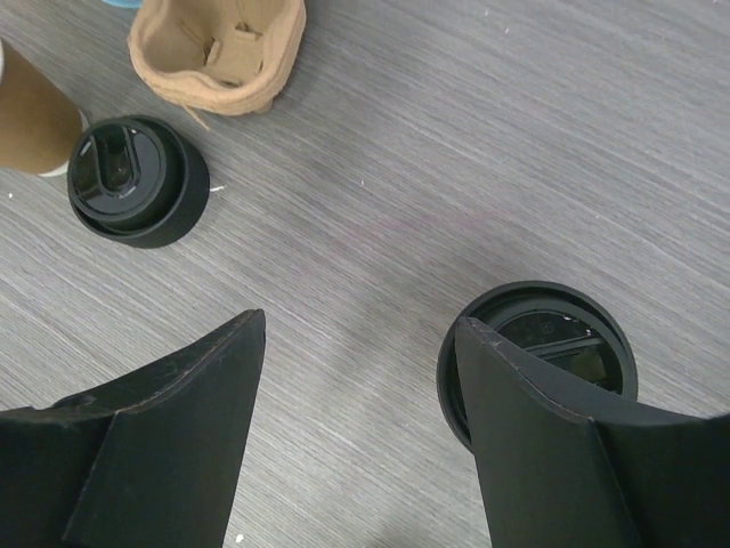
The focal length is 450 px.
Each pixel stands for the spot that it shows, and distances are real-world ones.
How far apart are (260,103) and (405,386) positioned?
0.675 feet

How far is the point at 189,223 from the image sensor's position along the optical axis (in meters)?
0.316

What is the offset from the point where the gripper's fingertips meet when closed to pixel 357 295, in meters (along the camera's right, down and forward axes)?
(-0.003, -0.003, 0.157)

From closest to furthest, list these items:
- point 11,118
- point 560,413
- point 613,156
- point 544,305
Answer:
point 560,413
point 544,305
point 11,118
point 613,156

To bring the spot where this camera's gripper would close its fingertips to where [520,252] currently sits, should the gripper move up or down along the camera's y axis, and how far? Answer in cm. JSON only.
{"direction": "up", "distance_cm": 3.2}

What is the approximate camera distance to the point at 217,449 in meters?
0.105

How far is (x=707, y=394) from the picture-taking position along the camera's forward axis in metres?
0.279

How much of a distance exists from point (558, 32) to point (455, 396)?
276 mm

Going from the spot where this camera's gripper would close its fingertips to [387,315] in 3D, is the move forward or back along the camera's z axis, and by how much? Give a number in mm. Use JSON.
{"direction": "forward", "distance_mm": 154}

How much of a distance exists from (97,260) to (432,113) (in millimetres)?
268

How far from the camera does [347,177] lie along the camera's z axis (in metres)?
0.319

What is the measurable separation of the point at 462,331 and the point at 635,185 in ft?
0.772

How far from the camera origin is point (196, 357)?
0.101 meters

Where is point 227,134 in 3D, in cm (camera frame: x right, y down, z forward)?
(-10.4, -10.4, 33.1)

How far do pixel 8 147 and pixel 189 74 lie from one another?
4.98 inches

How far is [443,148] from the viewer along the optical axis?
316 millimetres

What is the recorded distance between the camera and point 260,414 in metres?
0.301

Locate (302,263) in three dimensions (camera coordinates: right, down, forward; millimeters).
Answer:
(-45, -7, 313)

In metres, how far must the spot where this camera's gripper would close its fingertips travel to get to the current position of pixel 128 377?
0.075

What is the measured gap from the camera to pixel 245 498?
29.5 cm

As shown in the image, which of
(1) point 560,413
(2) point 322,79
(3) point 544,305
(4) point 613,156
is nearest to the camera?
(1) point 560,413

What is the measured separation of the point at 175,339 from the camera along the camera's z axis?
31.4 cm

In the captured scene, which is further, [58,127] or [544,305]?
[58,127]

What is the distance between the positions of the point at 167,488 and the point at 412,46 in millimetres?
331

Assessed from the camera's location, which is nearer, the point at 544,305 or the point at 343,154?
the point at 544,305

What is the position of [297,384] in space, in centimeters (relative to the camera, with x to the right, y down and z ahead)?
(-4.7, 7.5, 30.2)
